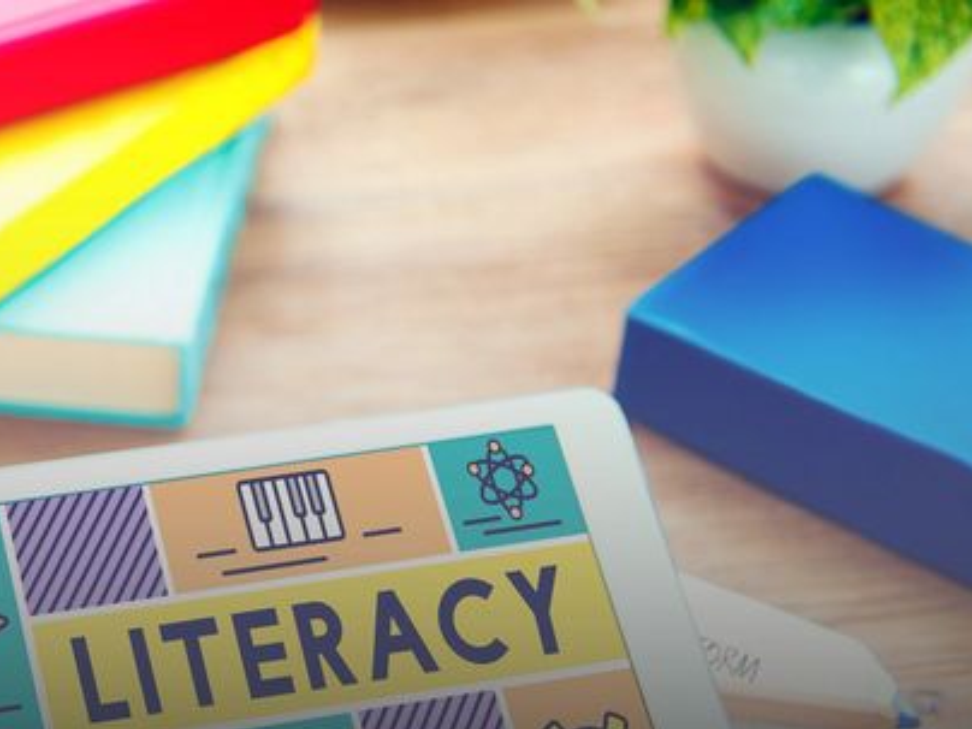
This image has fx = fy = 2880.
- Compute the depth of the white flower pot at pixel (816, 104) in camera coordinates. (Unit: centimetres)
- 95.7 cm
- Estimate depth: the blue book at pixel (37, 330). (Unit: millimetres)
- 889 mm
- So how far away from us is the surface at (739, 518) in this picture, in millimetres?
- 898 mm
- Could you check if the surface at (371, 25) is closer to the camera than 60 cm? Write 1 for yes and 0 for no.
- 0
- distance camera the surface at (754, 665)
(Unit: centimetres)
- 83.3 cm
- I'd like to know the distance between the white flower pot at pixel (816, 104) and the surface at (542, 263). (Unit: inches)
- 4.1 in
